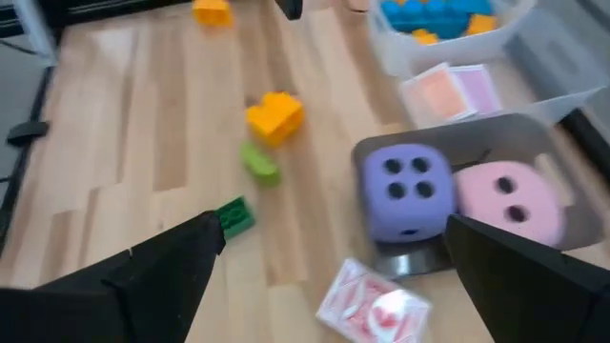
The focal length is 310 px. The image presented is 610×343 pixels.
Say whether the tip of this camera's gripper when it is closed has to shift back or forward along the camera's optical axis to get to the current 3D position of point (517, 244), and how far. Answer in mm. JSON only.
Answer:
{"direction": "back", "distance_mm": 30}

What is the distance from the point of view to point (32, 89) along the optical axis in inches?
20.01

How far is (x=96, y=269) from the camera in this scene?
0.214 ft

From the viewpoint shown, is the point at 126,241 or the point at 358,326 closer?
the point at 358,326

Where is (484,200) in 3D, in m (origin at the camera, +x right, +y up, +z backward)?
(0.159, -0.024, -0.274)

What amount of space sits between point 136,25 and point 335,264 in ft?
1.837

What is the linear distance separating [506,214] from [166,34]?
1.914ft

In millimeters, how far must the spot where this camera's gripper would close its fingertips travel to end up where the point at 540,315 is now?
60

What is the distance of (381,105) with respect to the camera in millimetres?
439

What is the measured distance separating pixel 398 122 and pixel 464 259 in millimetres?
351

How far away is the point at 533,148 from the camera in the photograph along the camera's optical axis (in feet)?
1.049

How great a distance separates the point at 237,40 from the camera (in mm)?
529

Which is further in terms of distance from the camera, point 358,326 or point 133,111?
point 133,111

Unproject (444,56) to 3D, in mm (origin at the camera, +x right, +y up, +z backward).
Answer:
(189, 158, -418)

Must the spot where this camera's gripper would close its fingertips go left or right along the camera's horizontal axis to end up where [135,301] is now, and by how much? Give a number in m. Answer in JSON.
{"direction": "left", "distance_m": 0.045}

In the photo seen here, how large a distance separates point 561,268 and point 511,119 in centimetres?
31.7

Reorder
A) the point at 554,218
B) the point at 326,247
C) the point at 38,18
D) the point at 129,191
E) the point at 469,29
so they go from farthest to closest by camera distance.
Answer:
the point at 38,18, the point at 469,29, the point at 129,191, the point at 326,247, the point at 554,218

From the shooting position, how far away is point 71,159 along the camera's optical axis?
1.431 feet

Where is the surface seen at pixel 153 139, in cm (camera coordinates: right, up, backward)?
(-21.6, 4.9, -44.2)

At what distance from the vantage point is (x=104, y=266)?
6.7cm

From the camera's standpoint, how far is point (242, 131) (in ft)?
1.432

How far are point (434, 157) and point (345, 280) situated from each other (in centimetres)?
15.0

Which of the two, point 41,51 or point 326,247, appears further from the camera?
point 41,51

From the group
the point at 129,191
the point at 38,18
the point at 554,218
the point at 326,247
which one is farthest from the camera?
the point at 38,18

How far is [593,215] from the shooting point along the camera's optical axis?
0.267m

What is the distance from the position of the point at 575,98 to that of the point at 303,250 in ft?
1.099

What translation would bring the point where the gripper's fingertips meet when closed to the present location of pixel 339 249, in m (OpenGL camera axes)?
(0.028, -0.066, -0.240)
